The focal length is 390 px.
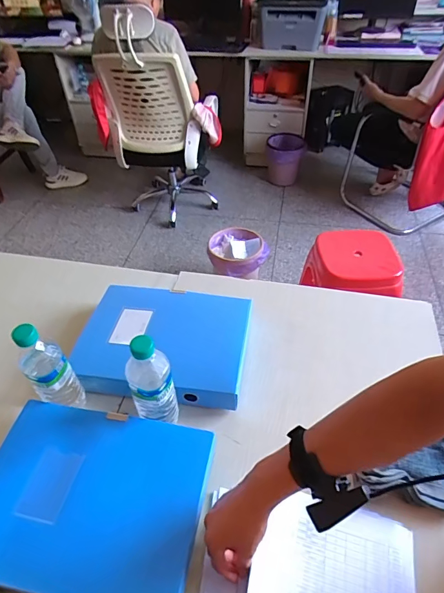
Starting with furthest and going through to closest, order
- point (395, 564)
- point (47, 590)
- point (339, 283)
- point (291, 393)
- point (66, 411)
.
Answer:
1. point (339, 283)
2. point (291, 393)
3. point (66, 411)
4. point (395, 564)
5. point (47, 590)

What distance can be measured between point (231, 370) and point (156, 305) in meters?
0.206

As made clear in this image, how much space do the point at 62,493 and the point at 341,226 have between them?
94.64 inches

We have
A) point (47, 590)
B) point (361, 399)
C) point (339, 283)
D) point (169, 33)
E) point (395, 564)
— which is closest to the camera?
point (361, 399)

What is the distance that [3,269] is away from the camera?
0.983 m

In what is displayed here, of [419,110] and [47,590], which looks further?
[419,110]

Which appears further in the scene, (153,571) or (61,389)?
(61,389)

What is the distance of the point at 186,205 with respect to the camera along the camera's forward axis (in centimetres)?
278.1

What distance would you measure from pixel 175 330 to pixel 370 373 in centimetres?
40.2

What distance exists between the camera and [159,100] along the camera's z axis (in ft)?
6.742

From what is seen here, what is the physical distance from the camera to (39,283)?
0.942 m

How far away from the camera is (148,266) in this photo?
2.230 m

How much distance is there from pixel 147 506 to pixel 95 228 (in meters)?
2.333

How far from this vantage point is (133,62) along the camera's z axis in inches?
72.32

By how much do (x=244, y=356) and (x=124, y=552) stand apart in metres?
0.387

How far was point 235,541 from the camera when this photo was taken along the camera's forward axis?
467mm

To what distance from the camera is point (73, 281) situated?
956mm

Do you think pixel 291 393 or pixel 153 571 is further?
pixel 291 393

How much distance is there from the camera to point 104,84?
199.7cm

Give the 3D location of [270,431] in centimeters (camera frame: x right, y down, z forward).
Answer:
(8.7, 24.3, 69.9)

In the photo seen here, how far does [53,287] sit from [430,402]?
0.842 meters

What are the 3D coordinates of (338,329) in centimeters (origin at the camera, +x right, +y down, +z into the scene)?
(25.8, 7.2, 85.7)

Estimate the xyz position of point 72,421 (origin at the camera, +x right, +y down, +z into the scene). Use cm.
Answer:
(-23.4, 19.6, 60.6)
